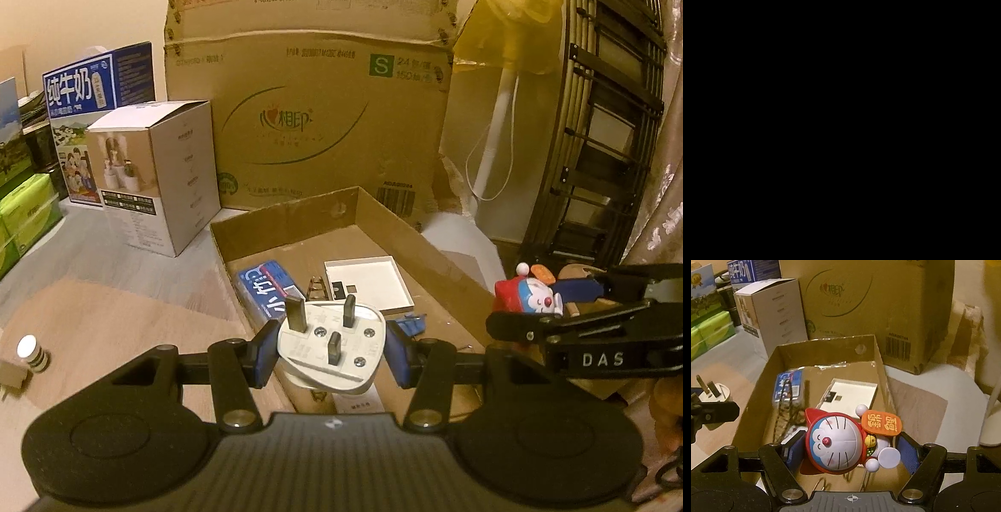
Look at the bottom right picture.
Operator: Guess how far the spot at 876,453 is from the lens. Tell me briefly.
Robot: 12.6 cm.
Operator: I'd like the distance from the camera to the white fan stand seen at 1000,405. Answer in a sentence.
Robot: Its depth is about 82.7 cm.
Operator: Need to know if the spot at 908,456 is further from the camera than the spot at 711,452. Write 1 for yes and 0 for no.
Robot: 0
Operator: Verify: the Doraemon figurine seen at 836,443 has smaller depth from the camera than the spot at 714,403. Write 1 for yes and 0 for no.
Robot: 1
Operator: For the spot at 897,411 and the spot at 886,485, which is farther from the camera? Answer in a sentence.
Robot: The more distant is the spot at 897,411.
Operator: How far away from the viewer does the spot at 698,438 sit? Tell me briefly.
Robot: Roughly 31.4 cm from the viewpoint.
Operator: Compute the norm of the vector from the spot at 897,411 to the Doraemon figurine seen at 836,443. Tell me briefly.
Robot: About 23.8 cm, straight-line.
